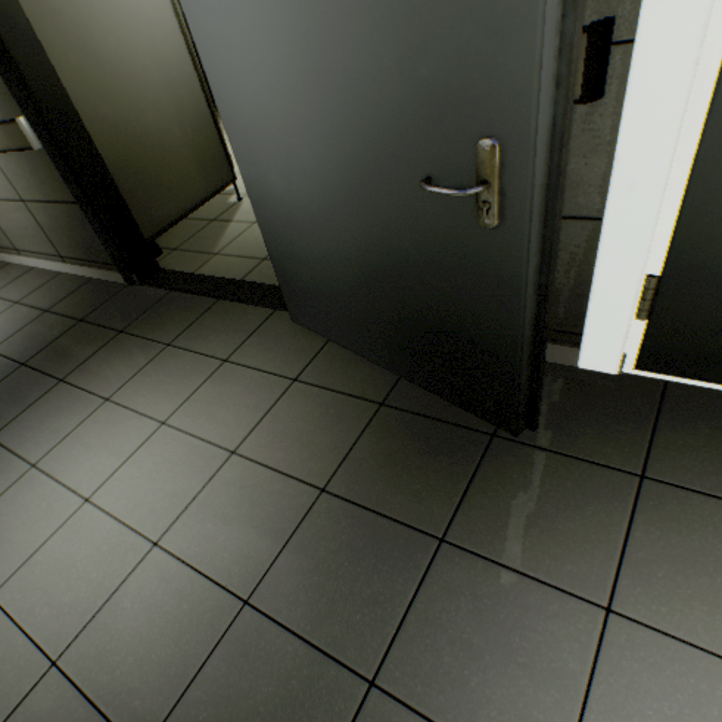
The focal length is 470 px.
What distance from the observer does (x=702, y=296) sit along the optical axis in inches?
66.8

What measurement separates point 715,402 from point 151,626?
2183 mm

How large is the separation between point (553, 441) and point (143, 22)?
379cm

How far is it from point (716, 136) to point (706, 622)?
51.6 inches

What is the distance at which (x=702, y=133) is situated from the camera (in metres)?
1.43

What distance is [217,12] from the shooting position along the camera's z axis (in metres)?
1.70

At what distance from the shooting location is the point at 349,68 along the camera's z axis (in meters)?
1.42

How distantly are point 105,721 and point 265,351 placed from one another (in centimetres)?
177

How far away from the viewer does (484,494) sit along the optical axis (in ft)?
5.58

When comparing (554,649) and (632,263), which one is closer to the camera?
(554,649)

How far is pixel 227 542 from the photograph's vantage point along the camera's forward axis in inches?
67.5

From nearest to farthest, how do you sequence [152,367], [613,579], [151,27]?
[613,579], [152,367], [151,27]

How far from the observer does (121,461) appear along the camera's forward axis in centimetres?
215

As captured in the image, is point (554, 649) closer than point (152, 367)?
Yes

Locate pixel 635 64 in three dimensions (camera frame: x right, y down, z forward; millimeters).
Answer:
(716, -774, 1401)

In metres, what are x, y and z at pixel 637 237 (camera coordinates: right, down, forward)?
(0.89, -0.39, 1.67)

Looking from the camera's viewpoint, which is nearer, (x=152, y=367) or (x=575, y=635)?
(x=575, y=635)

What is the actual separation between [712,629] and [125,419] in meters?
2.48

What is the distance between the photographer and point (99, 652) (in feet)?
4.81

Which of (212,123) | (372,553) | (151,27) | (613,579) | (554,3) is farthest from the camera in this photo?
(212,123)

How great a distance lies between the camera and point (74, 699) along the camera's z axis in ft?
4.47

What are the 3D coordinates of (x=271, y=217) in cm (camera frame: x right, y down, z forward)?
(-42, -65, 222)

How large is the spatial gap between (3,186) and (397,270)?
3.66m
